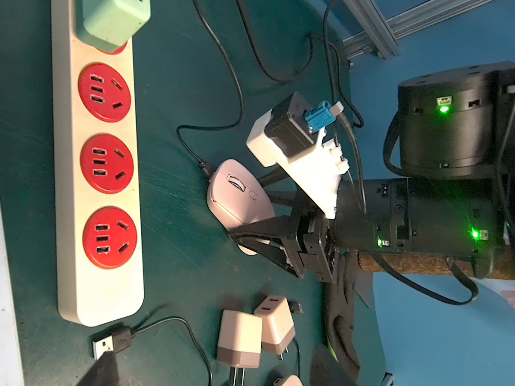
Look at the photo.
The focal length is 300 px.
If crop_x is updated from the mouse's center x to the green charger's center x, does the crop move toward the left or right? Left
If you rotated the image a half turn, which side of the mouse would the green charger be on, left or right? Right
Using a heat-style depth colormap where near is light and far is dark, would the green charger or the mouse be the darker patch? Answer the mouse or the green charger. The mouse
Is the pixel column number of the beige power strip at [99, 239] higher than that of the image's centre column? No
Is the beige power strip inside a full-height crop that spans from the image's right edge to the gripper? No
